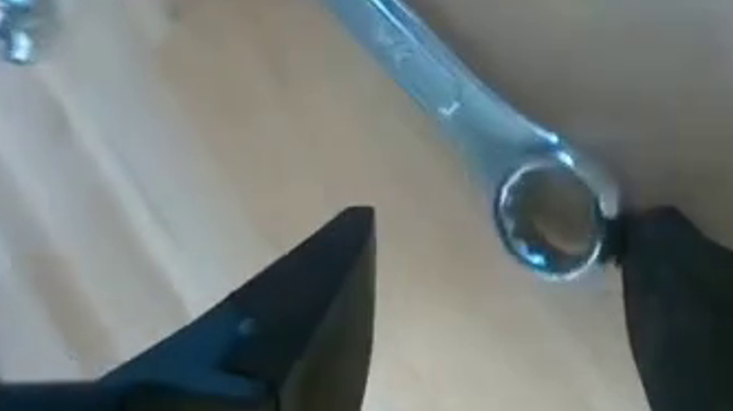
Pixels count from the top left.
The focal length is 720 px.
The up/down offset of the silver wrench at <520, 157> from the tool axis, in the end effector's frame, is 1 cm up.
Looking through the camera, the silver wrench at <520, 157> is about 11 cm away.
